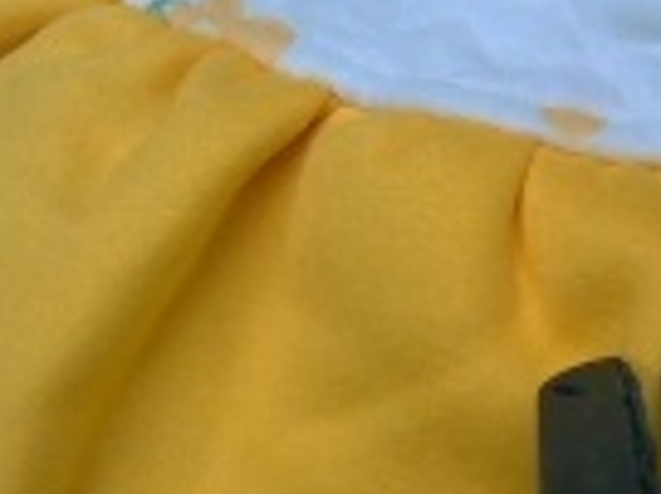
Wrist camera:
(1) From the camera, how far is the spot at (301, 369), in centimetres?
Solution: I'd say 11.5cm.
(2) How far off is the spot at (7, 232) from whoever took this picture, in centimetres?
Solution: The depth is 12.9cm.
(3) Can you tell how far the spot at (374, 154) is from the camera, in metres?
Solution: 0.119m or so.
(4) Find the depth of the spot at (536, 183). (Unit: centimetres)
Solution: 11.2cm from the camera.
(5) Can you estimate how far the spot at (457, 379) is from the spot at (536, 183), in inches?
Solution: It's about 0.9in.
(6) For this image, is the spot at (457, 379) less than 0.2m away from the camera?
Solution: yes
